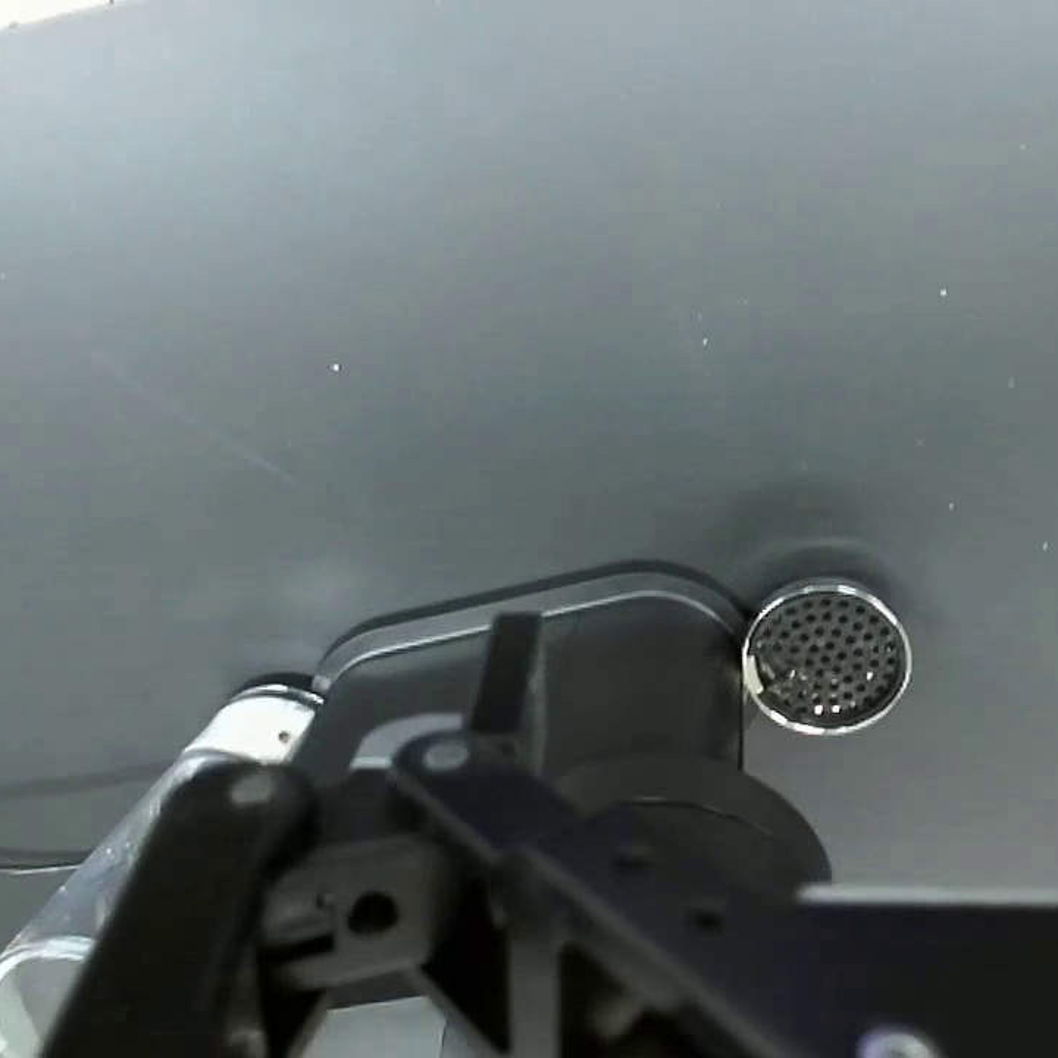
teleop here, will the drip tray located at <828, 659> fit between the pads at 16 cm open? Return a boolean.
True
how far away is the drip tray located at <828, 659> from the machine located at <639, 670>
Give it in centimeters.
~10.8 cm.
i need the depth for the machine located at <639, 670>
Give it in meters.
~0.542 m.
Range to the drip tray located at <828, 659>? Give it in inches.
~22.8 in.
